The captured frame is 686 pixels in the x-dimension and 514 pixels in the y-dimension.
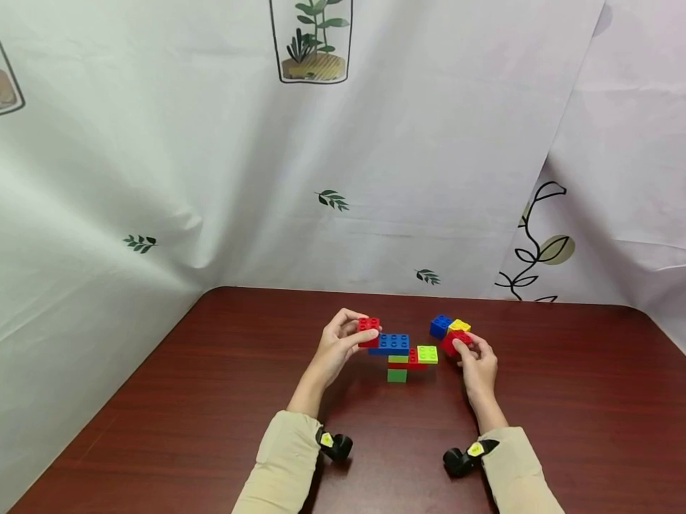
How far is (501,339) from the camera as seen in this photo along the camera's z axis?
1.998ft

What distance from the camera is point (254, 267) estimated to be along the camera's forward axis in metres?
0.76

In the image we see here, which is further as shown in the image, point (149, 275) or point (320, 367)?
point (149, 275)

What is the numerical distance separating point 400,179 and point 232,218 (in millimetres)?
341

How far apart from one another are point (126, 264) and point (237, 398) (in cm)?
28.7

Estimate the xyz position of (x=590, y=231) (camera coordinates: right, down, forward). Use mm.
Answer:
(462, -54, 560)

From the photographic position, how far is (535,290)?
2.244 feet

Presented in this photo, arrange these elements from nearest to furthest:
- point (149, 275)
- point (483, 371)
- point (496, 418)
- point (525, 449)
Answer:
point (525, 449) < point (496, 418) < point (483, 371) < point (149, 275)

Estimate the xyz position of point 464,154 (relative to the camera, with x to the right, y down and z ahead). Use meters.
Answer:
(0.201, -0.188, 0.523)

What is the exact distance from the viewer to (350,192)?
0.61 metres

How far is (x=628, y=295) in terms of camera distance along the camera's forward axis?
24.25 inches

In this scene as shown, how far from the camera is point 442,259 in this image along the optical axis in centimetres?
67.6

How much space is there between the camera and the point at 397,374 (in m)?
0.54

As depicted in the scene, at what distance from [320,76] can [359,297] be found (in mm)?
454

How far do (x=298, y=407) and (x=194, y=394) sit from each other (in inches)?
8.81

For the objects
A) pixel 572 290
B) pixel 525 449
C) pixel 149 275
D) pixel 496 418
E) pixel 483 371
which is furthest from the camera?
pixel 572 290

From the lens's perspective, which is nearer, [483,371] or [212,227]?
[483,371]

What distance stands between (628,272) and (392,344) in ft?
1.60

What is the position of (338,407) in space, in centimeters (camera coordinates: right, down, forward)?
(-0.5, 26.2, 52.3)

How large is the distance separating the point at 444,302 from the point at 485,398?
0.868 feet

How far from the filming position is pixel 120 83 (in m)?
0.49

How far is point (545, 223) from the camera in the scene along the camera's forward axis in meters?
0.59
